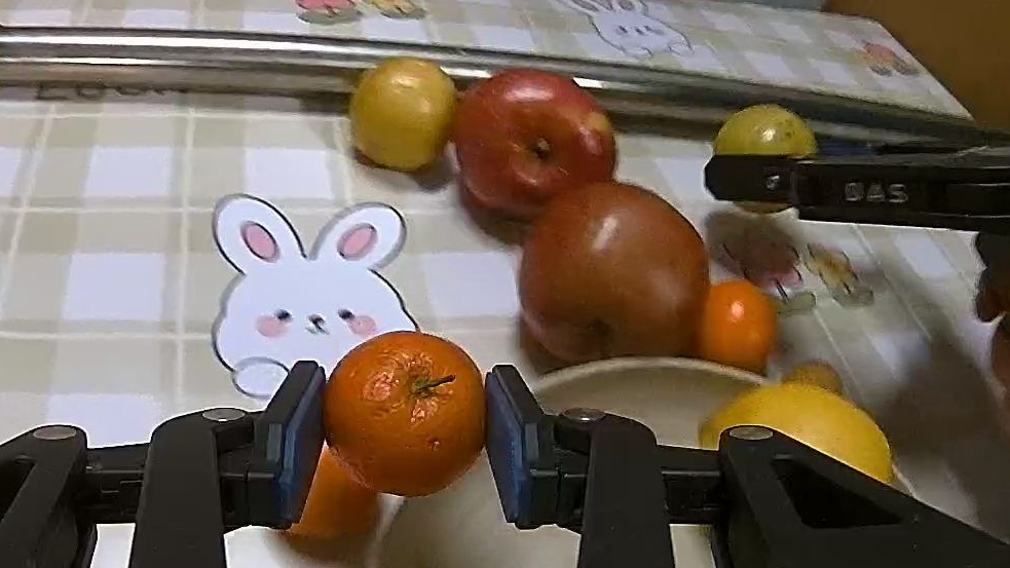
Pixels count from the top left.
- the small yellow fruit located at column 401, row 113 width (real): 41 mm
